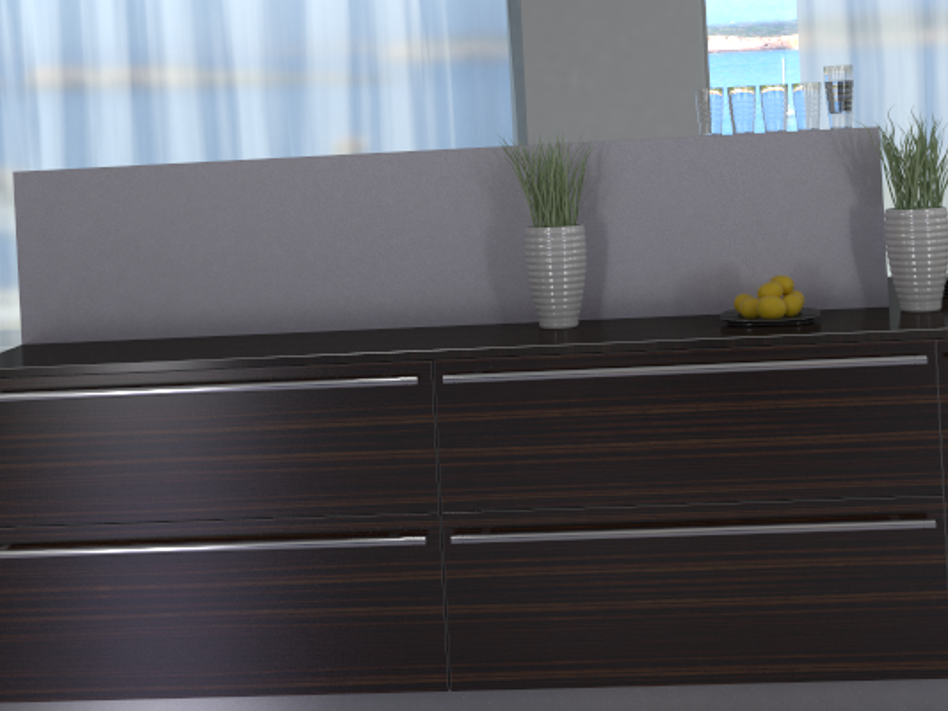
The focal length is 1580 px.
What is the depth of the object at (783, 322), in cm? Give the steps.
Edges: (721, 320), (819, 316)
True size ≈ 23.2 cm
Apparent size = √((819 - 721)² + (320 - 316)²) = 98 px
Distance = focal length × true size / apparent size = 1580 × 23.2 / 98 = 374.0 cm
